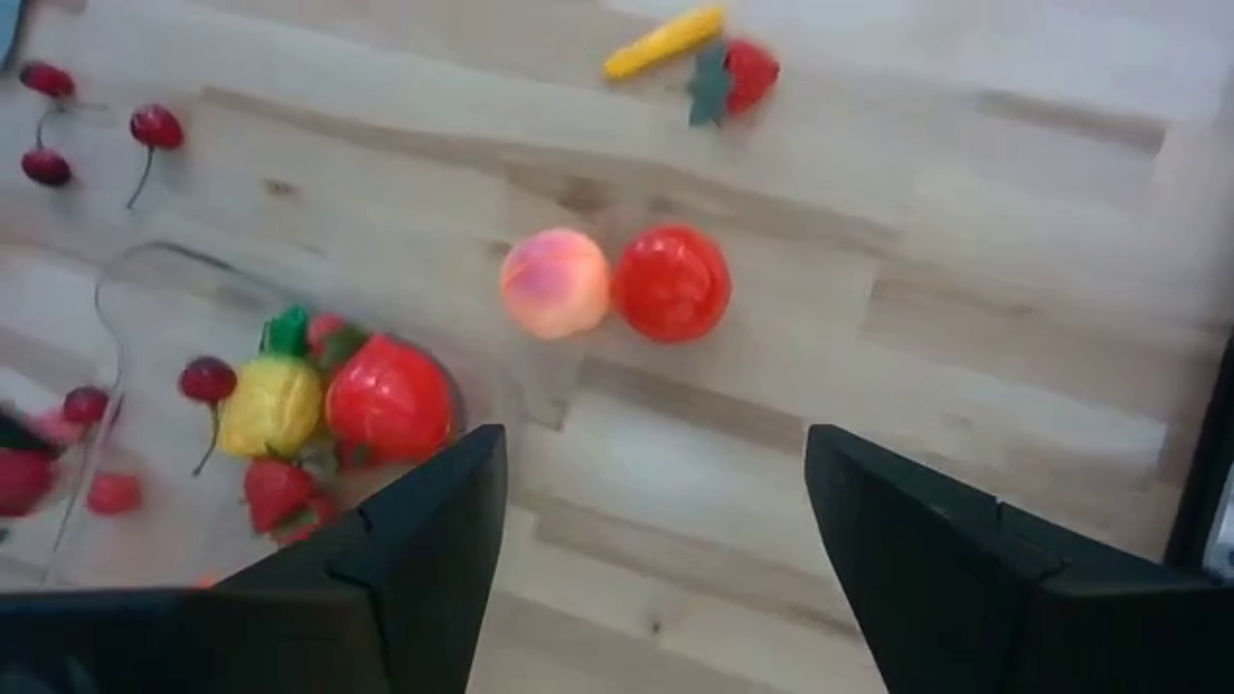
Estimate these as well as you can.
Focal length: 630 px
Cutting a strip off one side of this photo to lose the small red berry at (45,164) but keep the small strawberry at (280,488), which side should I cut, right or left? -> left
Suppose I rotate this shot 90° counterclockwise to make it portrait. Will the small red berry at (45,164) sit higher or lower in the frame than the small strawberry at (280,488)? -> lower
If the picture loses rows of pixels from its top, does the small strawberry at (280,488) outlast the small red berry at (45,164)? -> yes
